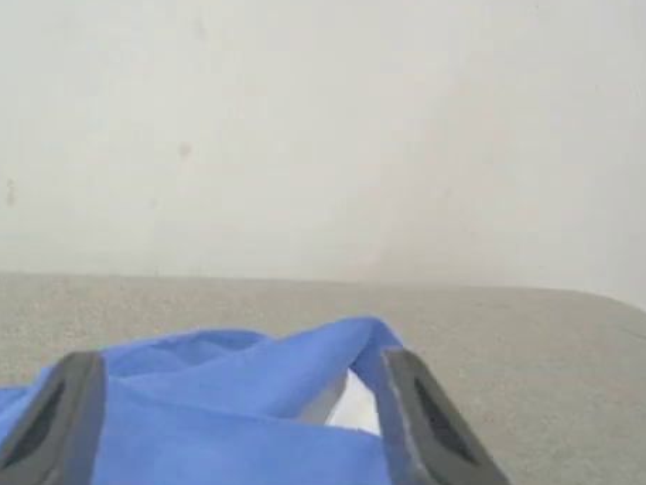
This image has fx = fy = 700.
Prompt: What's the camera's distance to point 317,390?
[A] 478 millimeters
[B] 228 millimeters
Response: [B] 228 millimeters

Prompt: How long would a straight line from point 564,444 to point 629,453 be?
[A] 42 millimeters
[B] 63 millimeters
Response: [A] 42 millimeters

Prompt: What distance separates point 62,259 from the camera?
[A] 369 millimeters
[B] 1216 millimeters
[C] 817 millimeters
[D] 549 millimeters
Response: [D] 549 millimeters

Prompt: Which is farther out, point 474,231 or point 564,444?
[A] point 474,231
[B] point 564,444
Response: [A] point 474,231

